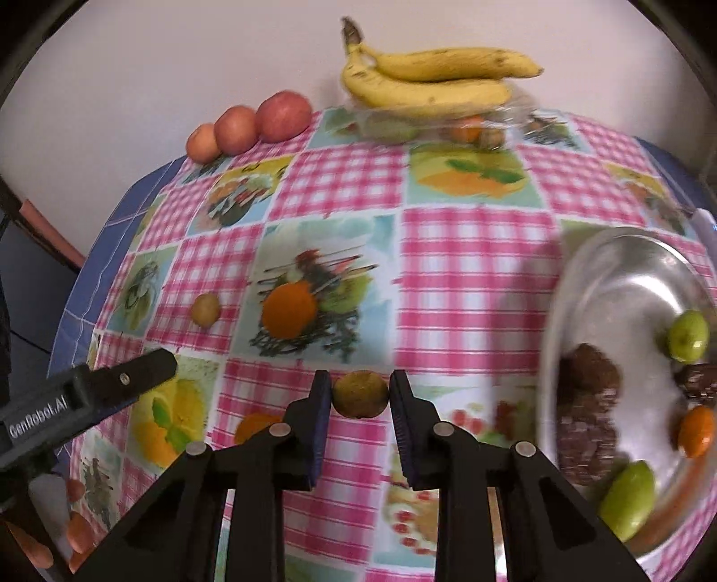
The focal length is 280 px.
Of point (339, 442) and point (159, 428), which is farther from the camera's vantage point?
point (159, 428)

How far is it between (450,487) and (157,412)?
0.241m

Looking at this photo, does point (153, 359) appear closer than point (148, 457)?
Yes

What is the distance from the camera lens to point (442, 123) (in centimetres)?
20.1

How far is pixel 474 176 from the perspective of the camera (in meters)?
0.203

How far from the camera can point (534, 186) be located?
184 millimetres

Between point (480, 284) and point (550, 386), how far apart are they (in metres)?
0.082

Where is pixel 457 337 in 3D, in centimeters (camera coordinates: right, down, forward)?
(6.0, 1.8, 15.7)

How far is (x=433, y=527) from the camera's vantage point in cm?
11.1

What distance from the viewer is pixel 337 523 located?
123 mm

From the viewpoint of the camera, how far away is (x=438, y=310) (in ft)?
0.547

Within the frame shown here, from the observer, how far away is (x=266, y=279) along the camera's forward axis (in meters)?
0.209

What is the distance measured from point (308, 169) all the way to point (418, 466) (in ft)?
0.916

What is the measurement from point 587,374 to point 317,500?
0.168 meters

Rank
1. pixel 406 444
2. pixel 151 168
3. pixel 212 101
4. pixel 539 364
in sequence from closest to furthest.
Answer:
pixel 406 444 → pixel 539 364 → pixel 212 101 → pixel 151 168

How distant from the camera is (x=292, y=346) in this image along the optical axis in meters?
0.180

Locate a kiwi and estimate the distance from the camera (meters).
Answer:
(359, 394), 0.112 meters

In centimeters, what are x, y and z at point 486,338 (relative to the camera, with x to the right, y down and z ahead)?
(7.8, 1.9, 15.2)
